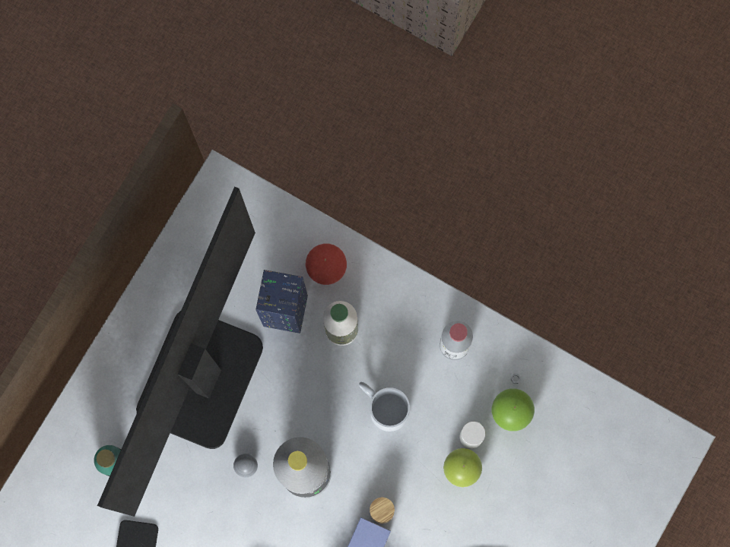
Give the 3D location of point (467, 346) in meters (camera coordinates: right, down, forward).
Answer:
(0.176, 0.125, 2.801)

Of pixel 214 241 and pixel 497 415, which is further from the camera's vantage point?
pixel 497 415

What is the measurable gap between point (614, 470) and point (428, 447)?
331 mm

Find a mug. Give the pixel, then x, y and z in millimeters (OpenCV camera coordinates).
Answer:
[388,407], at (41, 239, 2893)

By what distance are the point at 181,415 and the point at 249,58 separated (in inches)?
45.39

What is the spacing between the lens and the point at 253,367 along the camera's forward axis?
2.90m

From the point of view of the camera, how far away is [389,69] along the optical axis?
375.2 centimetres

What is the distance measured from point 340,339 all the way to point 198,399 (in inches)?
11.08

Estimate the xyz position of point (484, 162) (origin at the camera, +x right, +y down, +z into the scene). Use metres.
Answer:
(0.272, -0.254, 3.709)

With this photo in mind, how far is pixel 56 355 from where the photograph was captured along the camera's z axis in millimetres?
2949

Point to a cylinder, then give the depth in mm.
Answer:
(382,510), 2799 mm

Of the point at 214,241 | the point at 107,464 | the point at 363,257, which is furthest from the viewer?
the point at 363,257

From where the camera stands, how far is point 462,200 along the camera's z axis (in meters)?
3.69

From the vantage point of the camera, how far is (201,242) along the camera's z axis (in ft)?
9.70

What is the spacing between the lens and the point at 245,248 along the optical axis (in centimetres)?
281.6

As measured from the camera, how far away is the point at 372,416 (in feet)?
9.25

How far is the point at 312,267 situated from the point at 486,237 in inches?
34.44

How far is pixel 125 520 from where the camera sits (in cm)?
285.8

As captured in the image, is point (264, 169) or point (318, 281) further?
point (264, 169)
